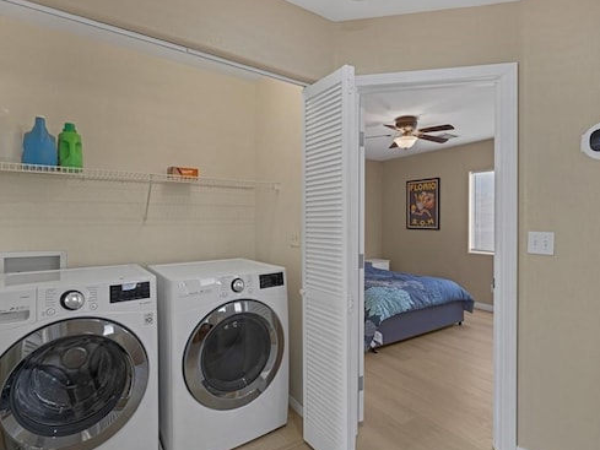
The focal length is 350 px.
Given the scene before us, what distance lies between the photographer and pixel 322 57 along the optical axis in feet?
6.64

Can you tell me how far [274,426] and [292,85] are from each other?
2087 mm

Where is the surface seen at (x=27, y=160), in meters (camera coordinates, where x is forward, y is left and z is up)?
(1.88, 1.45, 0.35)

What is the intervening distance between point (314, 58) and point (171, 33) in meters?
0.80

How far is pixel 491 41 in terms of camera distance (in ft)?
6.09

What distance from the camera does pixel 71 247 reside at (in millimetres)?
2124

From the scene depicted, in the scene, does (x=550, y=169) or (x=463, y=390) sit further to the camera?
(x=463, y=390)

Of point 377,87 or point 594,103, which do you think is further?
point 377,87

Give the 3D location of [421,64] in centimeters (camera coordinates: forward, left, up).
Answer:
(194, -68, 90)

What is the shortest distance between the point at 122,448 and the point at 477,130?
4.66 m

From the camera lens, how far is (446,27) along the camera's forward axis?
75.0 inches

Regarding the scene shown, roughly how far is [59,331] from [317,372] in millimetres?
1238

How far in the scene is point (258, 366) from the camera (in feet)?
6.80

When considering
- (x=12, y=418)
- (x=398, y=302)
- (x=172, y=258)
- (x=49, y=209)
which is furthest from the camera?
(x=398, y=302)

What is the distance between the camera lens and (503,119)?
1.85 meters

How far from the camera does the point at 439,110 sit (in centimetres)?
357

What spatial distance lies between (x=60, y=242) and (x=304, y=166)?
1.51m

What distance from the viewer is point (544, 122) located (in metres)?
1.74

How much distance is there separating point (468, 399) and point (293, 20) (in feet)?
9.11

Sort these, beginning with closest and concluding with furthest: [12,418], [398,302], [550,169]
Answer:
[12,418]
[550,169]
[398,302]

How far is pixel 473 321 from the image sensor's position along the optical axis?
444 cm

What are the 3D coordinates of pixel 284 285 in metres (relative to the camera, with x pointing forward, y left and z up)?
(2.12, 0.09, -0.36)

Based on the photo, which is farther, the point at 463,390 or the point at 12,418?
the point at 463,390
